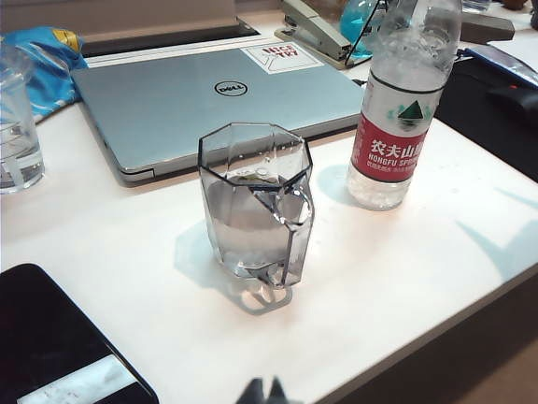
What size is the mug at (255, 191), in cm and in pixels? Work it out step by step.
Actual size ≈ 13.2 cm
Edges: (253, 123), (260, 294)
Apparent size = sqrt((260 - 253)^2 + (294 - 123)^2) = 171 px
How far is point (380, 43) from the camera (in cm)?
32.6
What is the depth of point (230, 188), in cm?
26.9
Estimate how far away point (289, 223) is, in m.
0.268
